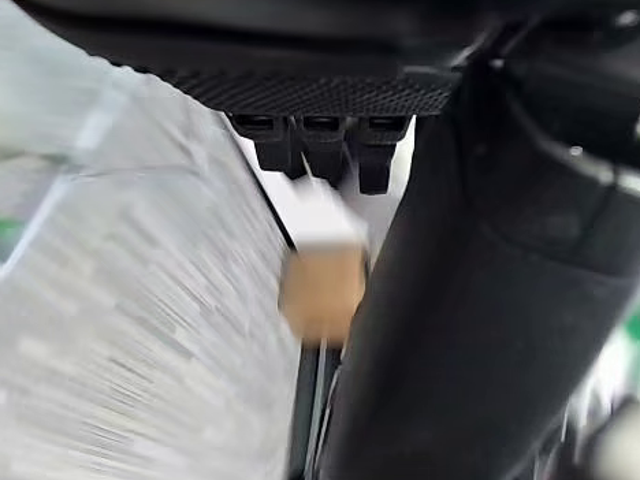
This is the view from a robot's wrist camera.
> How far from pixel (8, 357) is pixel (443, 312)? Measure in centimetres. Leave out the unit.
106.1
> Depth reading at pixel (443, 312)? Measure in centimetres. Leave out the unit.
7.1
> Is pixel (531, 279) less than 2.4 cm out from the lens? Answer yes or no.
no
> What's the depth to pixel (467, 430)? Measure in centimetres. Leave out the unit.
8.4
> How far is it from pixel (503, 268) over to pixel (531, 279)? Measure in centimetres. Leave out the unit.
0.4
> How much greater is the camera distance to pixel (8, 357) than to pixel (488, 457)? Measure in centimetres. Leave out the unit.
80.4
